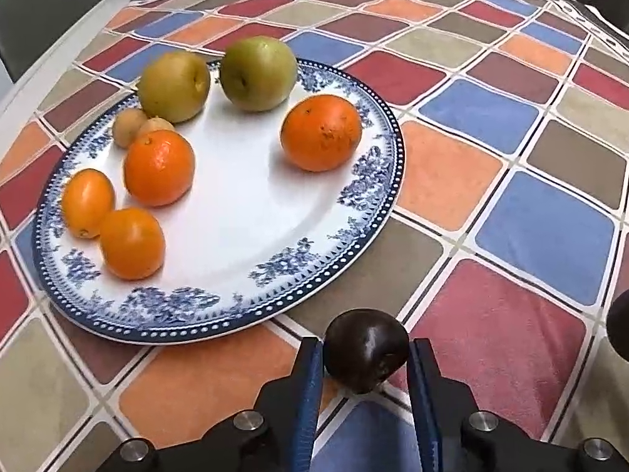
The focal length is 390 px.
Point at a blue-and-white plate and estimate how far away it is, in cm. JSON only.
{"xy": [260, 235], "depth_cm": 17.3}
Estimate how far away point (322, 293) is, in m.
0.159
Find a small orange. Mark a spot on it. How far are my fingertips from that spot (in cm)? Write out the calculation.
Where the fingertips would meet: at (364, 352), depth ≈ 13.1 cm
Small orange: at (322, 130), depth ≈ 17.4 cm
Forward = object depth - fingertip depth = 17.4 - 13.1 = 4.3 cm
Right of the fingertips ≈ -2.0 cm
Down from the fingertips ≈ -9.2 cm
Distance = √(forward² + right² + down²) = √(4.3² + (-2.0)² + (-9.2)²) = 10.4 cm
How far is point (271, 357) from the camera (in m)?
0.142
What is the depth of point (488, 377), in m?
0.139
